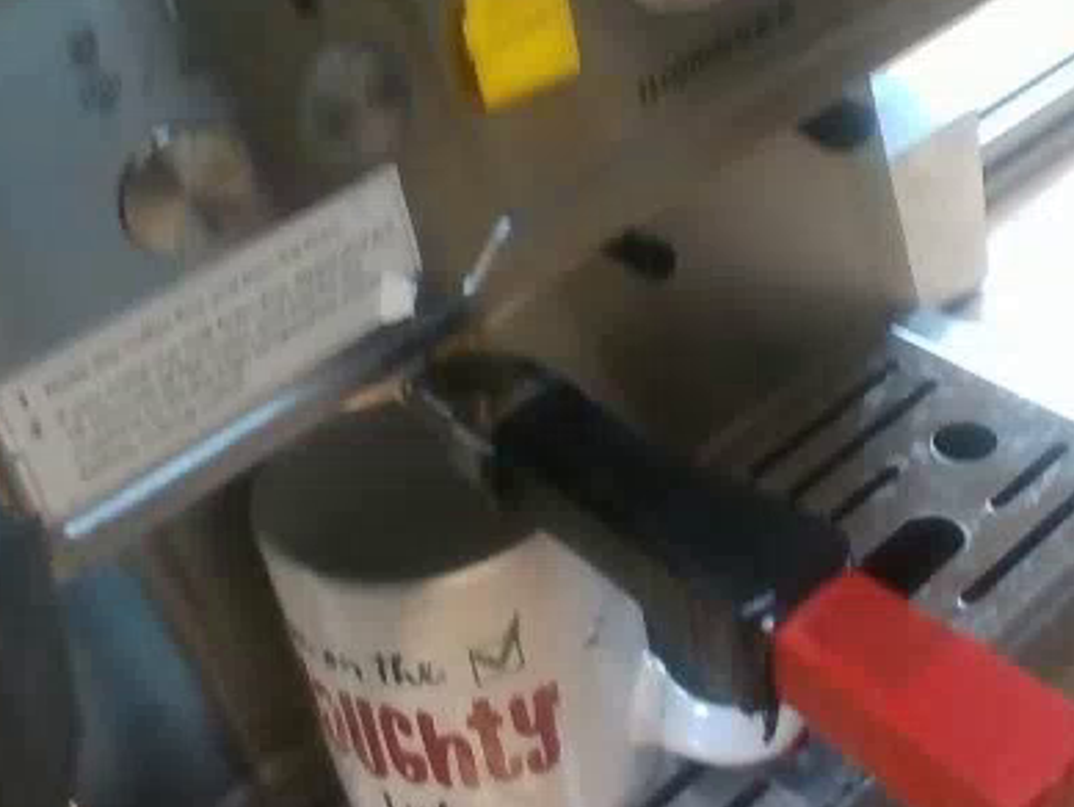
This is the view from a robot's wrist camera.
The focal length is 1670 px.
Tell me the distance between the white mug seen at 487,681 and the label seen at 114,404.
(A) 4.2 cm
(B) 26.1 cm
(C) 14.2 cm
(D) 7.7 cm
(C)
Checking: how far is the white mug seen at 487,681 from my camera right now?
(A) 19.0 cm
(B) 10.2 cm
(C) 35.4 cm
(C)
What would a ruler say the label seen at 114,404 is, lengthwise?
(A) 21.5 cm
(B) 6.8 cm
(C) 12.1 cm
(B)
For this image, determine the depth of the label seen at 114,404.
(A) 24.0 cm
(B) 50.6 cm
(A)
